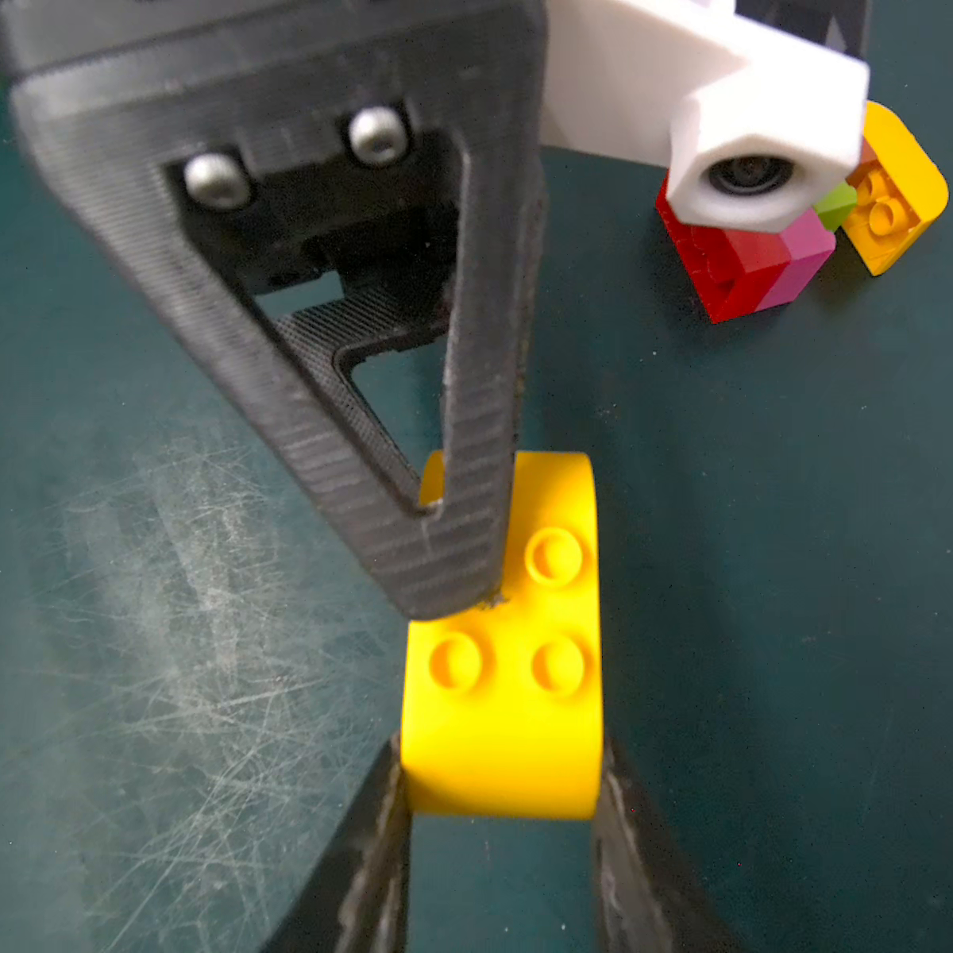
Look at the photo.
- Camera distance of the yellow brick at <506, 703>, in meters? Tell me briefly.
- The yellow brick at <506, 703> sits about 0.087 meters away.
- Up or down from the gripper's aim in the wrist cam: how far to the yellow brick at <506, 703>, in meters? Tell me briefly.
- Should be 0.018 meters up.
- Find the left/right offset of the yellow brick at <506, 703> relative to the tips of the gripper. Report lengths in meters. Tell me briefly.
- My estimate is 0.003 meters right.
